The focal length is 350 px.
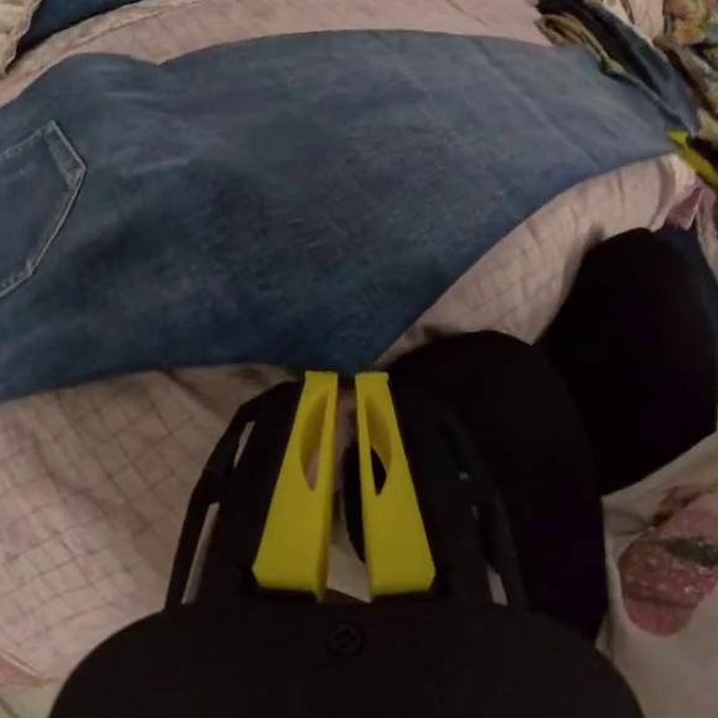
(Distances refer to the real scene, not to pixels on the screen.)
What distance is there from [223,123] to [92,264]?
0.420ft

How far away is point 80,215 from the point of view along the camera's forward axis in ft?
0.53

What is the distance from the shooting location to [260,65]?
0.21 m

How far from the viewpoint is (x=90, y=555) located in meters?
0.14

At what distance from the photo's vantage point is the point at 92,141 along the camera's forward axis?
0.17 metres

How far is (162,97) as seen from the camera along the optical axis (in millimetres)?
182

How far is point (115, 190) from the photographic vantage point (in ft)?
0.56

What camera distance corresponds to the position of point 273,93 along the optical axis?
0.21m

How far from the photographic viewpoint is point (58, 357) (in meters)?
0.15

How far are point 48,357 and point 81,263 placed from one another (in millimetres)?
59

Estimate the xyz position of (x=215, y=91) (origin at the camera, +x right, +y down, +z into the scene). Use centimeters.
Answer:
(-10.2, -19.5, 19.4)

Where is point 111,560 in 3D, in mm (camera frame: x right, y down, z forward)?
(-138, 111, 142)

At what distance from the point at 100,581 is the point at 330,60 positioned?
1.328 feet

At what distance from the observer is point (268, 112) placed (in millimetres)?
205

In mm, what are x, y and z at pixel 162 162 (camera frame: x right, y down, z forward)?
(-124, -127, 180)
